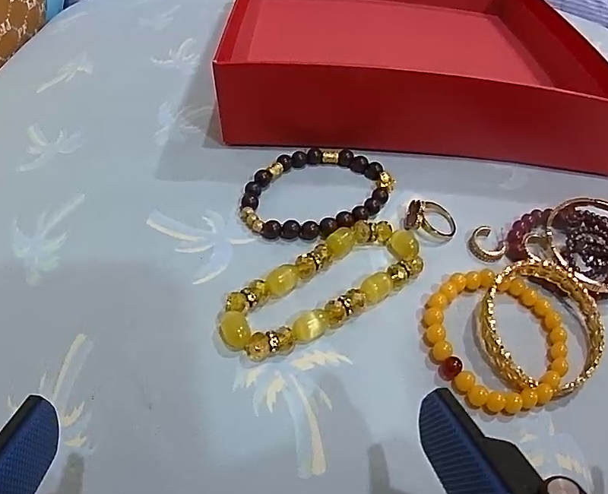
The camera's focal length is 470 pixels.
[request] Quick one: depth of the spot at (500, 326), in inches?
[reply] I'd estimate 7.0 in.
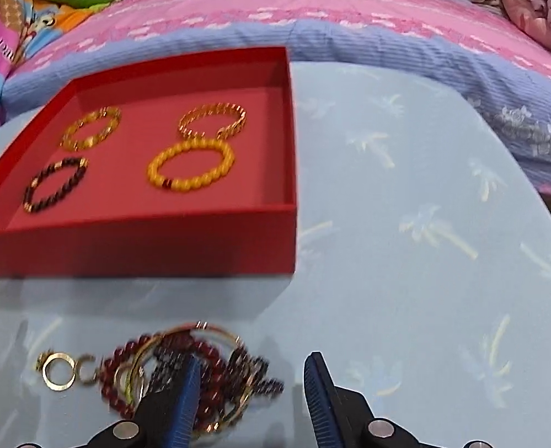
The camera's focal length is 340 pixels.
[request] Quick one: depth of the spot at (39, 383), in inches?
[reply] I'd estimate 5.6 in.
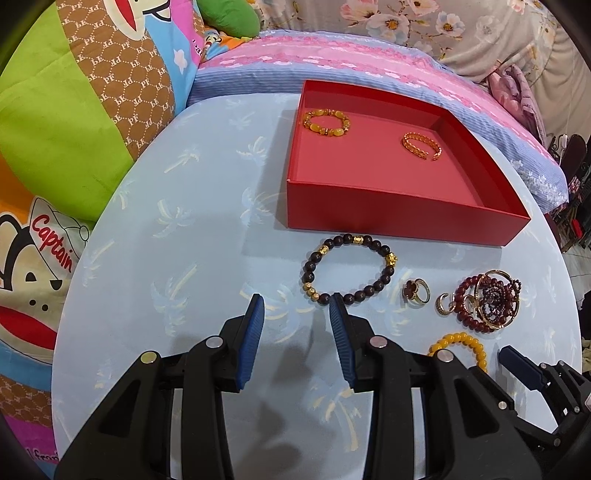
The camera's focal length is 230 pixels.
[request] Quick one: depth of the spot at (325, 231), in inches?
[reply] I'd estimate 7.1 in.
